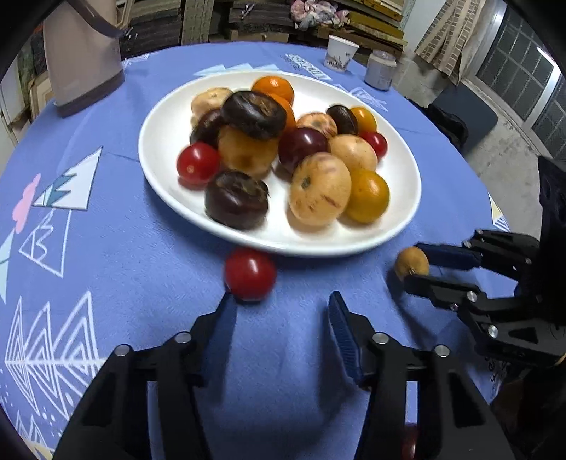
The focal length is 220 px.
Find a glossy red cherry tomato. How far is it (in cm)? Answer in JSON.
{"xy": [250, 274], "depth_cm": 10.9}
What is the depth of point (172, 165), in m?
0.14
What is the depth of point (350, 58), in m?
0.35
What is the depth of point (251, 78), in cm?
21.5
